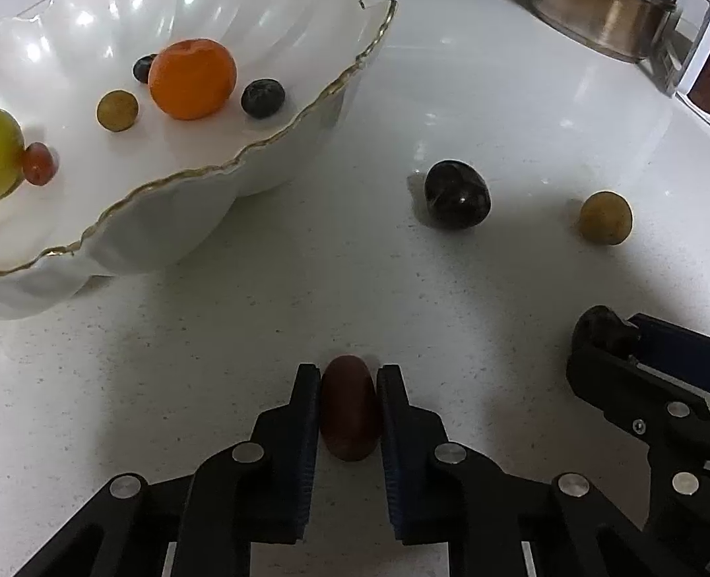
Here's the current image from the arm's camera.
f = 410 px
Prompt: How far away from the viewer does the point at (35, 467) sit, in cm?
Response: 10.2

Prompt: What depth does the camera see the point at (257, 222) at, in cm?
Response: 16.0

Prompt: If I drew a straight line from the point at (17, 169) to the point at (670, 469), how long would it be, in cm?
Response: 27.6

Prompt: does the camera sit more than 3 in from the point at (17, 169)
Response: yep

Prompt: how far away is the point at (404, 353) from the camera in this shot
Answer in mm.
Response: 137

